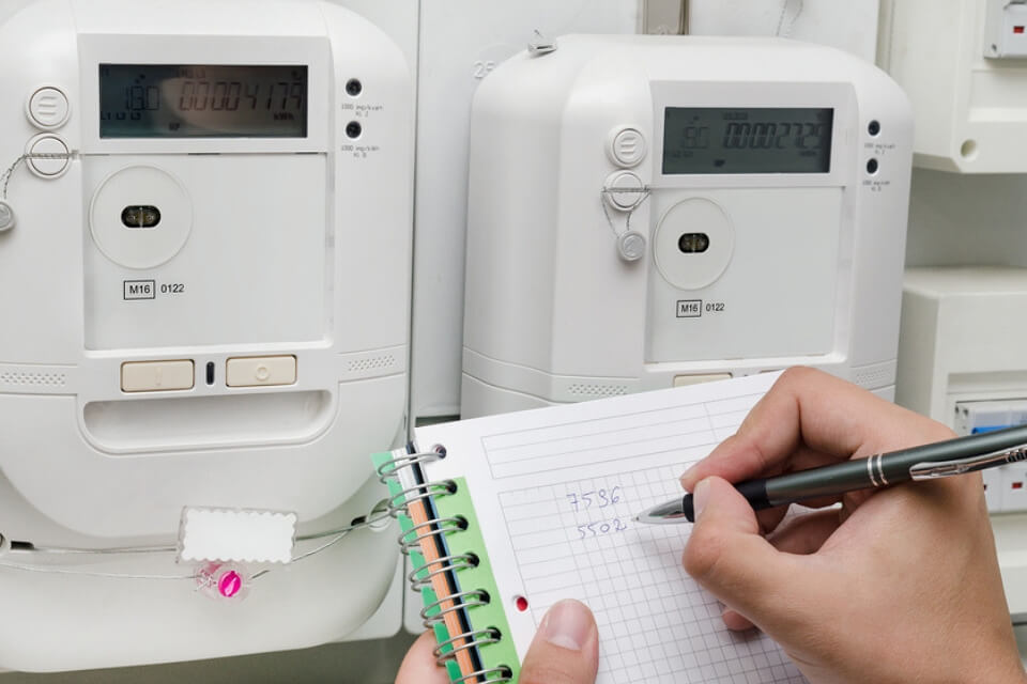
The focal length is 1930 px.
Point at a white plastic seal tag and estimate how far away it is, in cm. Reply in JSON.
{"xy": [236, 535], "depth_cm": 76.4}
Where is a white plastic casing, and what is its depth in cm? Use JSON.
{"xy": [664, 295], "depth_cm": 80.2}
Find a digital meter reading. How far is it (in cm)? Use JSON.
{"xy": [202, 100], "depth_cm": 74.5}
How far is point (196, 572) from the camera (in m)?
0.78
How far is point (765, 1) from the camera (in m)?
0.89
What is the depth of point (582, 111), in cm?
77.1
